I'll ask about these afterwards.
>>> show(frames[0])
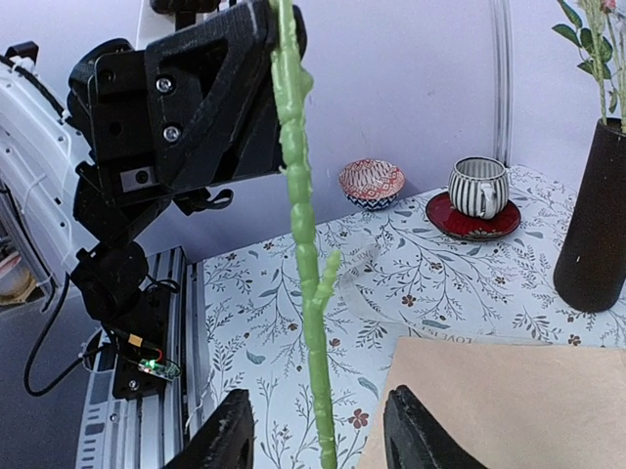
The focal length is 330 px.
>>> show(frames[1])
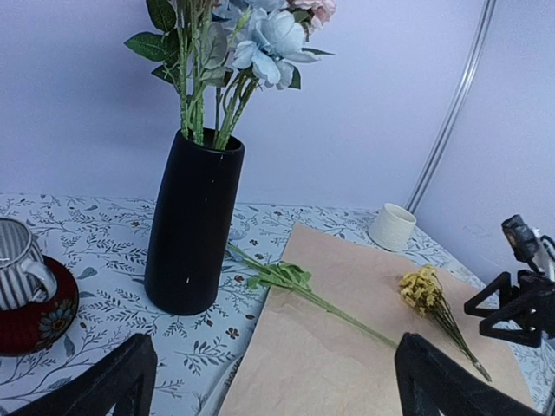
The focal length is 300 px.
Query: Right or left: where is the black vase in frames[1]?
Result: Left
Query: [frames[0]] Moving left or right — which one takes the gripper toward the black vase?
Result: Right
